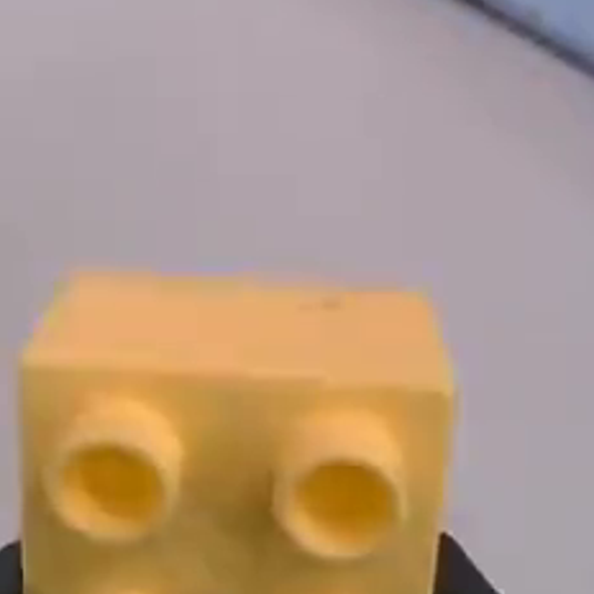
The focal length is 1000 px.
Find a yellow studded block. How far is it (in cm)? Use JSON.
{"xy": [234, 444], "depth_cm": 7.4}
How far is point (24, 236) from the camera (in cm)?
35.0
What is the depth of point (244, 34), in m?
0.454
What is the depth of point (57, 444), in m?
0.073
